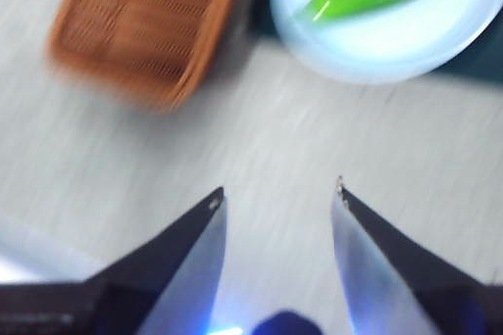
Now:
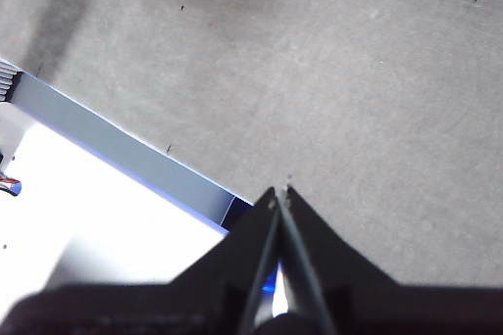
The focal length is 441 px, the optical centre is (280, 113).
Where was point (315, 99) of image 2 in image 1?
[253, 216]
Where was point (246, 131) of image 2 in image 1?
hidden
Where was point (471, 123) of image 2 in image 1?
[406, 226]
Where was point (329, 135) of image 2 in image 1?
[272, 253]
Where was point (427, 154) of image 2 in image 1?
hidden
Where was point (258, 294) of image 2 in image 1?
on the gripper
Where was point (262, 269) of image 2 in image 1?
on the gripper
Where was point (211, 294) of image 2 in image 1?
on the gripper
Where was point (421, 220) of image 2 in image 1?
hidden
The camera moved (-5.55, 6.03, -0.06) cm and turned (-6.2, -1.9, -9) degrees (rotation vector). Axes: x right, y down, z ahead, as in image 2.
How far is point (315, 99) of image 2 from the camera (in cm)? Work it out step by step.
Same point in image 1: (253, 216)
Lens distortion: small
With the camera's turn undone = (253, 216) rotated by (6.2, 1.9, 9) degrees = (256, 163)
Parallax in y = 163 - 99 = 64 px
Pixels from centre = 163 - 113 = 50 px
Depth = (focal length * move down - pixels from centre * move ahead) / parallax = (441 * 6.03 - 50 * (-0.06)) / 64 = (2659.23 - (-3)) / 64 = 2662.23 / 64 = 41.6 cm
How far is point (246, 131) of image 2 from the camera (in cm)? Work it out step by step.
Same point in image 1: hidden, so can't triangulate
Depth ~ 43.9 cm
